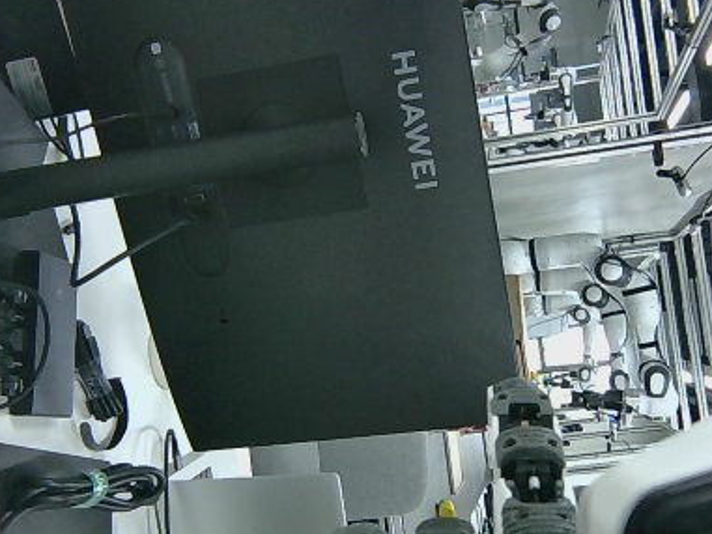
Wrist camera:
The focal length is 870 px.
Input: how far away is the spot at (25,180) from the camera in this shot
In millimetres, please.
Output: 654 millimetres.
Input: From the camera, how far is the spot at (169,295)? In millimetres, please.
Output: 774 millimetres.
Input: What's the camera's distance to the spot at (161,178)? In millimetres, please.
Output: 641 millimetres.
